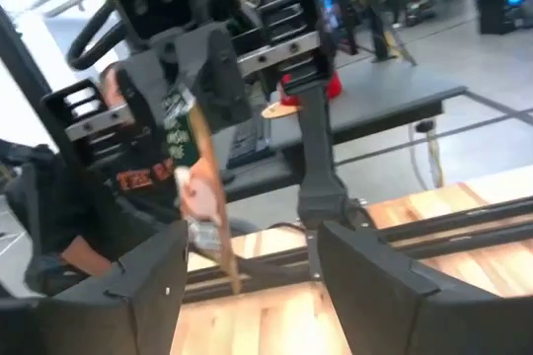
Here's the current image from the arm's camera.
Question: What advance is still needed to bring the fingertips level with the sachet seen at (204,187)?
Answer: ~0.026 meters.

Question: How should I move, left or right, to get my gripper in line with the sachet seen at (204,187)?
Answer: Left.

